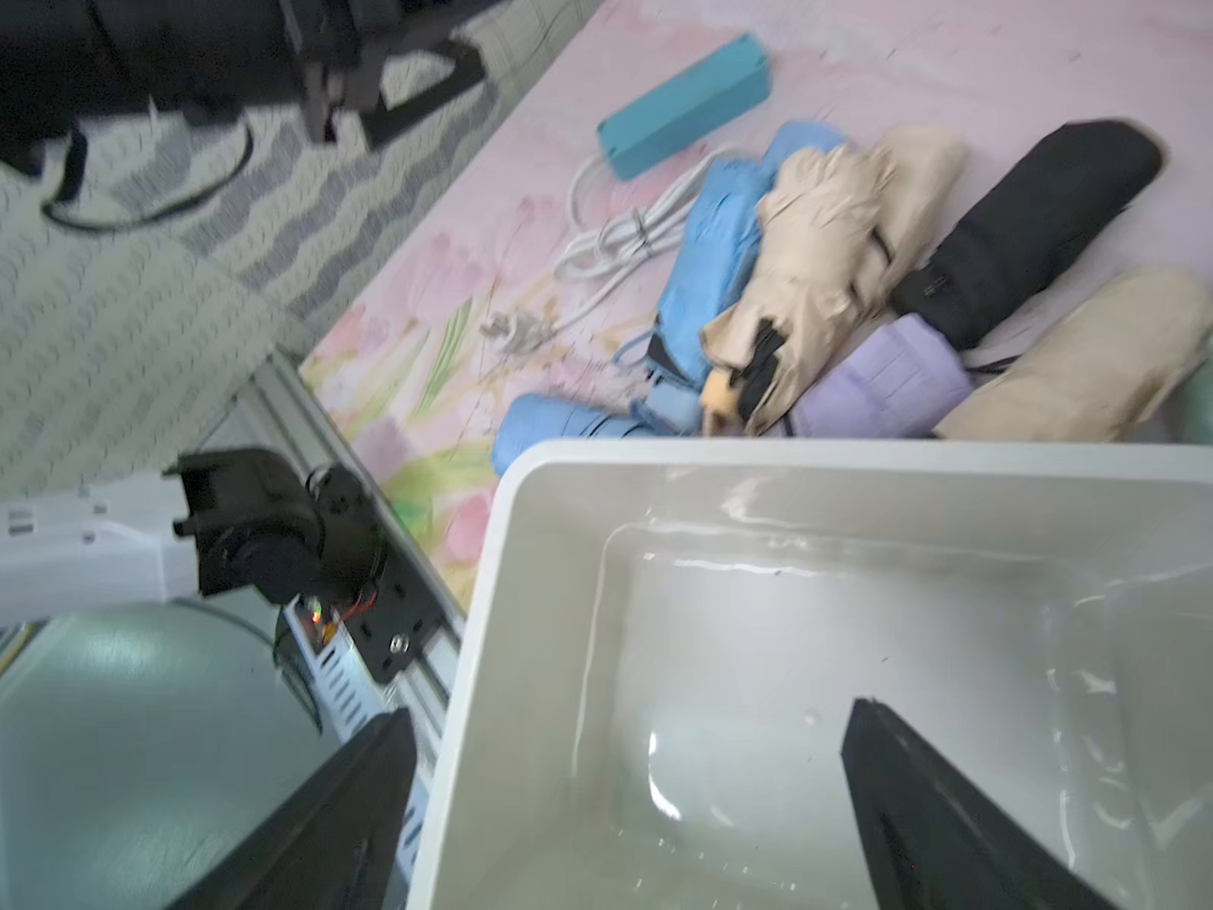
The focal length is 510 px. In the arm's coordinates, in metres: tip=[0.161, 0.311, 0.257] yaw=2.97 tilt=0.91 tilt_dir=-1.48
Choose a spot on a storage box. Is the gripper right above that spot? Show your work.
Storage box: at (1094, 608)
Going straight down, the gripper lands at: (751, 696)
Gap right in the image ≈ 0.182 m
Gap up in the image ≈ 0.043 m
Image right, in the arm's axes = (cos(yaw), sin(yaw)) = (cos(2.97), sin(2.97)) = (-0.985, 0.171)
Image up, in the arm's axes = (-sin(yaw), cos(yaw)) = (-0.171, -0.985)
Move = gap right × image right + gap up × image up = 0.182 × (-0.985, 0.171) + 0.043 × (-0.171, -0.985) = (-0.187, -0.011) m
Goal = tip + move = (0.161, 0.311) + (-0.187, -0.011) = (-0.026, 0.300) m
Length of the move = √((-0.187)² + (-0.011)²) = 0.187 m
Lined up (within 0.02 m)? 0.187 ≥ 0.02, so no
